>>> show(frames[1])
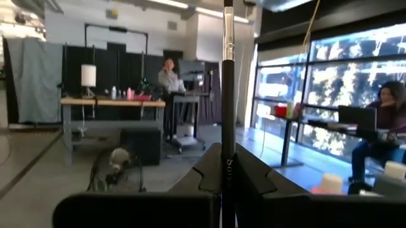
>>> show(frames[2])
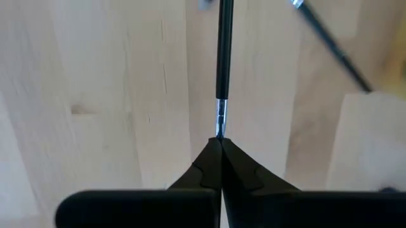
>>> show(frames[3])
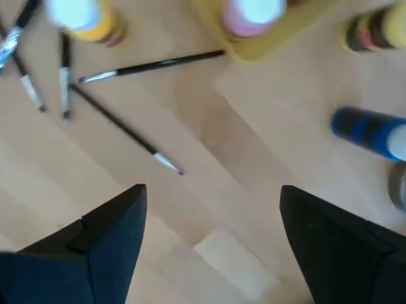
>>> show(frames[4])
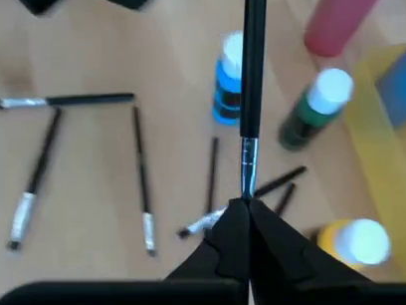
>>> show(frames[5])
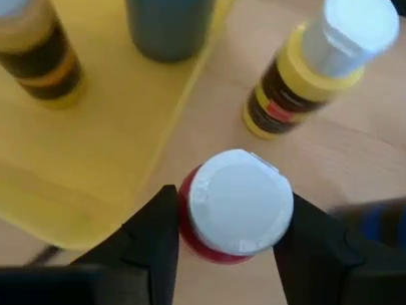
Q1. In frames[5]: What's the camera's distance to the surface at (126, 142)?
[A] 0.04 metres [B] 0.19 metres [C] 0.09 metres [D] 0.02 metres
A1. [B]

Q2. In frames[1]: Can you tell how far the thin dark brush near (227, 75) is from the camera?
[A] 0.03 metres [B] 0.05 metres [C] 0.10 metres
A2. [C]

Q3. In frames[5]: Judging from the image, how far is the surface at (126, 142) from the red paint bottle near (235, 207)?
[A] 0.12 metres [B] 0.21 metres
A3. [A]

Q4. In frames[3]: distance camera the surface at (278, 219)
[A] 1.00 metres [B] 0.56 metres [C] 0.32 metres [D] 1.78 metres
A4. [C]

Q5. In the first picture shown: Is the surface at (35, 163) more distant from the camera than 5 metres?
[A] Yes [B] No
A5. [B]

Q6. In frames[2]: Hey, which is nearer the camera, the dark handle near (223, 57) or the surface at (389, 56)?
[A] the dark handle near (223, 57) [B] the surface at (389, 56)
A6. [A]

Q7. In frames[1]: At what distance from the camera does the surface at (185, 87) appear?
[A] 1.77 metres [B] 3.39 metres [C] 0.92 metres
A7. [B]

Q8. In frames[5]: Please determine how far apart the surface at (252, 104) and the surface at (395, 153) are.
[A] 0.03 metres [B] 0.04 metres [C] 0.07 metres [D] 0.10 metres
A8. [D]

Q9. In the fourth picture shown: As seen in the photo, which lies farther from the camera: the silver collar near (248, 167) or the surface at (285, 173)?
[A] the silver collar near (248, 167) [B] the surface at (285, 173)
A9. [B]

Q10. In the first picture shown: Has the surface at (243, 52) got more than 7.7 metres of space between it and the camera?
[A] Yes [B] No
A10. [B]

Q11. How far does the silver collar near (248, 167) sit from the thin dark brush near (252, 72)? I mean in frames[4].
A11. 0.03 metres

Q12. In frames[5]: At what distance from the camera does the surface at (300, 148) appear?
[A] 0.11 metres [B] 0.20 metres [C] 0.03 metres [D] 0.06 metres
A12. [B]

